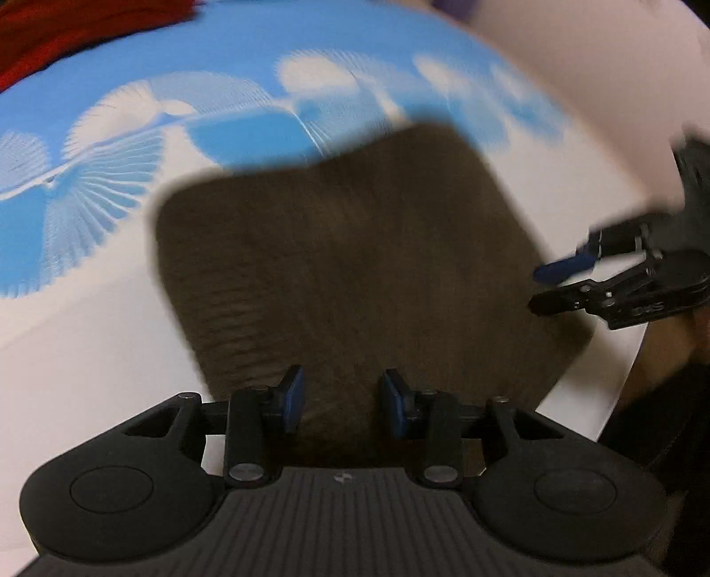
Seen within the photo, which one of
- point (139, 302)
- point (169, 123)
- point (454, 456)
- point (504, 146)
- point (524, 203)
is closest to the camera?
point (454, 456)

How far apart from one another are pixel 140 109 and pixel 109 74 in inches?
7.62

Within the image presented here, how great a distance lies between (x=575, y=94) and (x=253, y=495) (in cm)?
155.5

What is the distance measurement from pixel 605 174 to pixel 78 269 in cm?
107.8

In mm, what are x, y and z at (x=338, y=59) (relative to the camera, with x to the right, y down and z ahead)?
(-13, -454, 516)

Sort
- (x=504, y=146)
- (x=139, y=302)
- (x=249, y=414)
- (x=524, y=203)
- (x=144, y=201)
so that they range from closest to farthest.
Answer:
(x=249, y=414)
(x=139, y=302)
(x=144, y=201)
(x=524, y=203)
(x=504, y=146)

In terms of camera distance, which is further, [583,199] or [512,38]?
[512,38]

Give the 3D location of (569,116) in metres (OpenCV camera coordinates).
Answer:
(0.715, -0.569, 0.751)

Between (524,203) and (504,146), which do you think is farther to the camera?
(504,146)

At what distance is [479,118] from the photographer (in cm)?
53.1

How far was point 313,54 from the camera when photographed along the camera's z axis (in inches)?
20.00

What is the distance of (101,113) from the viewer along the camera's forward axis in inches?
12.77

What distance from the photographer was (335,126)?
398mm

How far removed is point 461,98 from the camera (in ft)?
1.834

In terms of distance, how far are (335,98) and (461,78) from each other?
41.1 centimetres

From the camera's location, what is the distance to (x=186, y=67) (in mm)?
416

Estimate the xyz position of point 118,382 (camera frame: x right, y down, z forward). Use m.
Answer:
(-0.169, 0.065, 0.198)

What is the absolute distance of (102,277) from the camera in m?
0.230

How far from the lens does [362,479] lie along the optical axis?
0.059 m

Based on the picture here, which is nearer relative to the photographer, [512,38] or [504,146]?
[504,146]

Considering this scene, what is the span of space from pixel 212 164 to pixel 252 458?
33.3 centimetres

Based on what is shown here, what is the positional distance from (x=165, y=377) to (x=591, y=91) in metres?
1.561

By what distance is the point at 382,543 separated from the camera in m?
0.042
